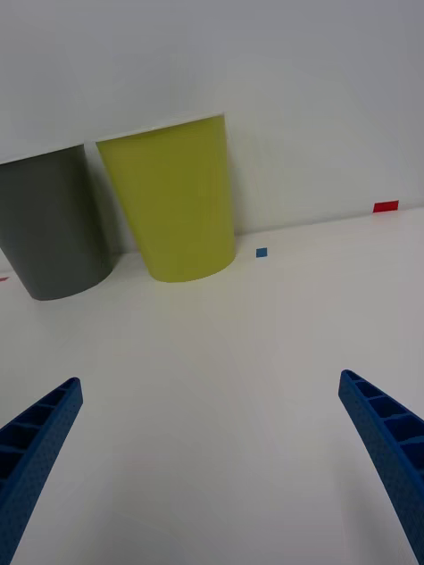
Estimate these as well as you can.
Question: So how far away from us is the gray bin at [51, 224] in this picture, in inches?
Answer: I'd say 21.0in.

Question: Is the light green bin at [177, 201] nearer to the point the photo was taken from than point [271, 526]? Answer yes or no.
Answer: no

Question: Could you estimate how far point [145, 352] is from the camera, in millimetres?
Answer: Roughly 411mm from the viewpoint.

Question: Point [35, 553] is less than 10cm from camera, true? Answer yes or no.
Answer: no

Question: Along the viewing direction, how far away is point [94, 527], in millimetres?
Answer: Depth: 241mm.

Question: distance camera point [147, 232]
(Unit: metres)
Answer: 0.525m from the camera.

